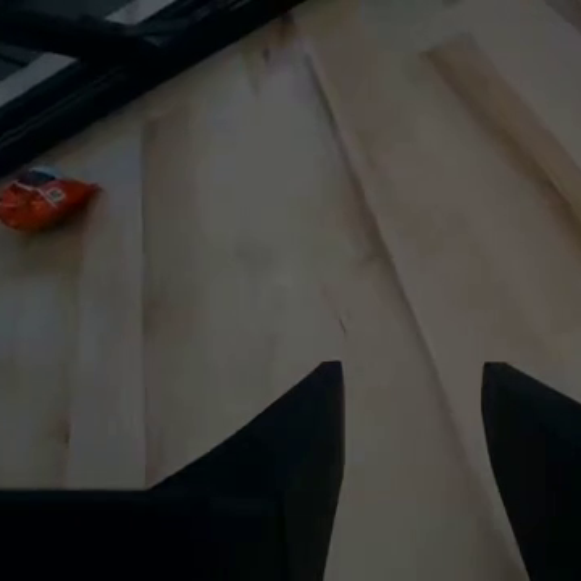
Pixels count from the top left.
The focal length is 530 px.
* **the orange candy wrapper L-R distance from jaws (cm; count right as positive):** -22.2
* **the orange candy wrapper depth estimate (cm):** 33.8
